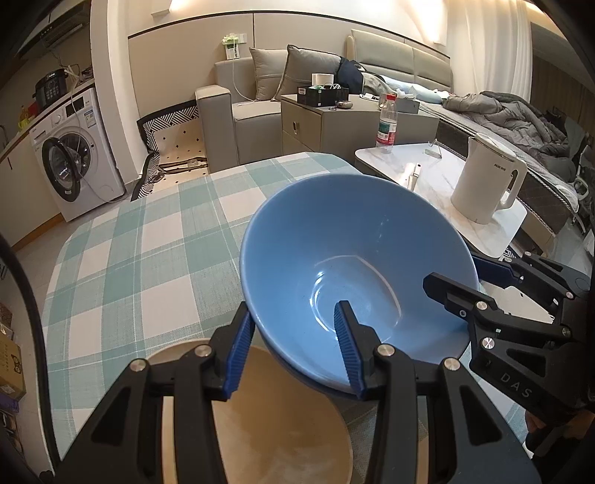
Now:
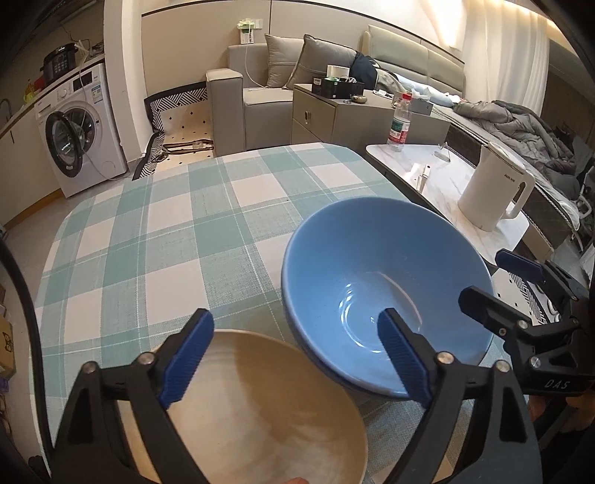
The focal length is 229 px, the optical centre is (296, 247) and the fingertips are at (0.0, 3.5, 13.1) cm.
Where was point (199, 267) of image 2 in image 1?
[189, 282]
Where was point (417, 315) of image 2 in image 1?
[397, 304]
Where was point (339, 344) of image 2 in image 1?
[312, 340]
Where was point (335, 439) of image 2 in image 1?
[319, 445]
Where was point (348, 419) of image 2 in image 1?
[331, 425]
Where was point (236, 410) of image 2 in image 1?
[222, 418]
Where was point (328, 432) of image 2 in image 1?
[312, 437]
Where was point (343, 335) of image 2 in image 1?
[317, 329]
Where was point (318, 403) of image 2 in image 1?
[300, 409]
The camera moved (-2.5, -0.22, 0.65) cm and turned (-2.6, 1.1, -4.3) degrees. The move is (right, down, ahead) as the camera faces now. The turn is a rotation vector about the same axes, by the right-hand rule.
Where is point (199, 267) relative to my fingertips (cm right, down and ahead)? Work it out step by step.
Same point in image 1: (189, 282)
Lens distortion: too large to triangulate
Depth by eye: about 25.7 cm
Right of the camera: about -11.7 cm
Down from the camera: about 2.4 cm
Offset = (right, down, depth) - fingertips = (-11.7, 2.4, 25.7) - (0.0, 3.5, 13.1) = (-11.7, -1.1, 12.6) cm
Between the fingers? no
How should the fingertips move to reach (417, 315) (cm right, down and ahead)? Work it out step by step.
Same point in image 1: (397, 304)
Lens distortion: too large to triangulate
Depth by eye: about 19.0 cm
Right of the camera: about 11.7 cm
Down from the camera: about 6.5 cm
Offset = (right, down, depth) - fingertips = (11.7, 6.5, 19.0) - (0.0, 3.5, 13.1) = (11.7, 3.0, 5.9) cm
Between the fingers? no
